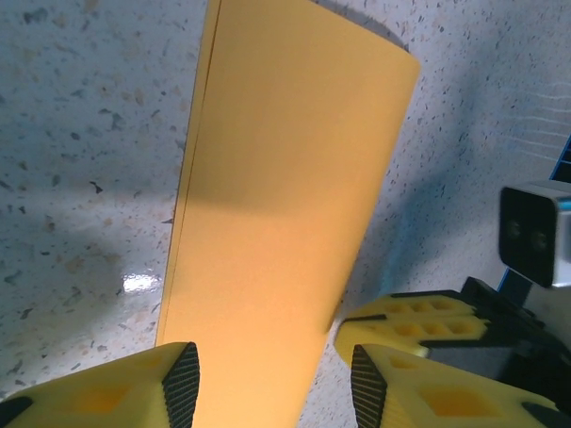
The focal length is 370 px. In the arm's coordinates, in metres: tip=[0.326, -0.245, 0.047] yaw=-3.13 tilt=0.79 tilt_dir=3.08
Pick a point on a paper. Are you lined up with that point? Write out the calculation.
Paper: pixel (301, 93)
Where the gripper would land if lowered vertically: (194, 294)
Error right in the picture ≈ 0.047 m
Error up in the picture ≈ 0.054 m
Picture right, in the arm's axes = (cos(yaw), sin(yaw)) = (cos(-3.13), sin(-3.13)) = (-1.000, -0.012)
Picture up, in the arm's axes = (-sin(yaw), cos(yaw)) = (0.012, -1.000)
Move = error right × picture right + error up × picture up = 0.047 × (-1.000, -0.012) + 0.054 × (0.012, -1.000) = (-0.046, -0.055) m
Target = tip + move = (0.326, -0.245) + (-0.046, -0.055) = (0.280, -0.300) m
Length of the move = √((-0.046)² + (-0.055)²) = 0.072 m
Lined up (within 0.02 m)? 0.072 ≥ 0.02, so no
